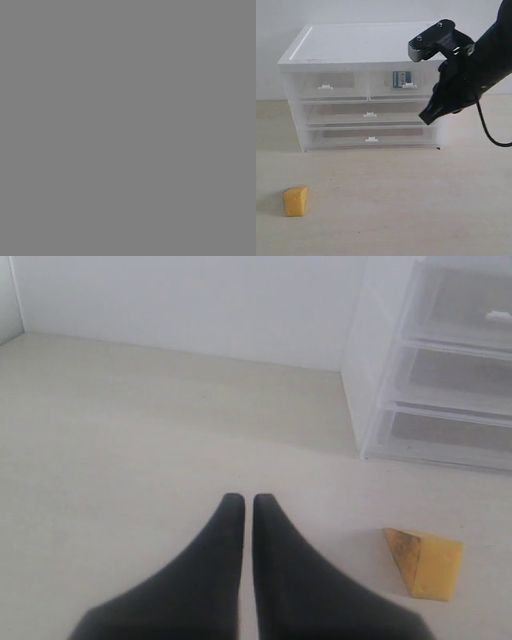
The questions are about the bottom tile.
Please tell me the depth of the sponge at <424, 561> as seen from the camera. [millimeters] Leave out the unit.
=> 309
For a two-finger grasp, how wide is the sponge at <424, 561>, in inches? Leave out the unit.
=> 2
